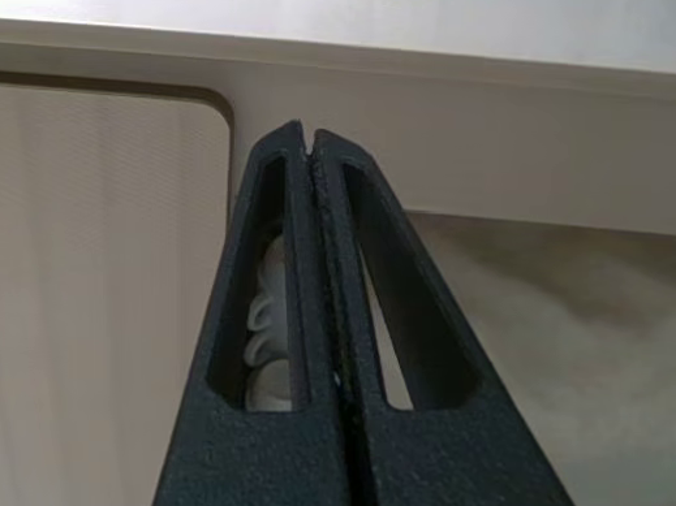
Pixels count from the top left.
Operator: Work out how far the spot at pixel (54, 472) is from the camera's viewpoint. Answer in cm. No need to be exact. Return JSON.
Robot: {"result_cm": 64}
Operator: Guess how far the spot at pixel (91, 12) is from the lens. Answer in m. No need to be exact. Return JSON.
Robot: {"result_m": 0.42}
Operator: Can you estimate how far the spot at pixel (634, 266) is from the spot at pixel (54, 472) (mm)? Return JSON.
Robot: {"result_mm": 506}
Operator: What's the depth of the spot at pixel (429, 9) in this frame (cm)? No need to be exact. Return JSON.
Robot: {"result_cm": 46}
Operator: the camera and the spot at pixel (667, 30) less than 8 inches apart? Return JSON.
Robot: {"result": false}
